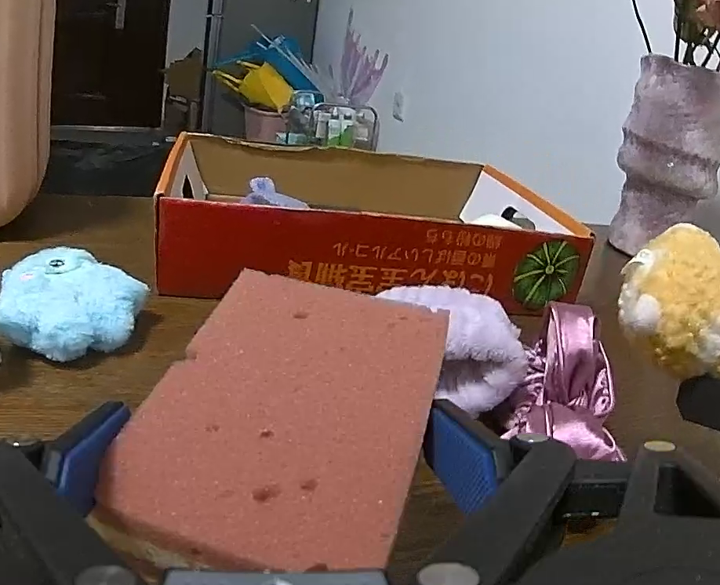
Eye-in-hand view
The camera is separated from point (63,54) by three hundred ninety-one centimetres.
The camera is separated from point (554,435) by twenty-three centimetres.
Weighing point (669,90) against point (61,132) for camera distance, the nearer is point (669,90).
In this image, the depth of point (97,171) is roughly one hundred fourteen centimetres.
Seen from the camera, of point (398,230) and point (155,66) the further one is point (155,66).
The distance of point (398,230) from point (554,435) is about twenty centimetres.
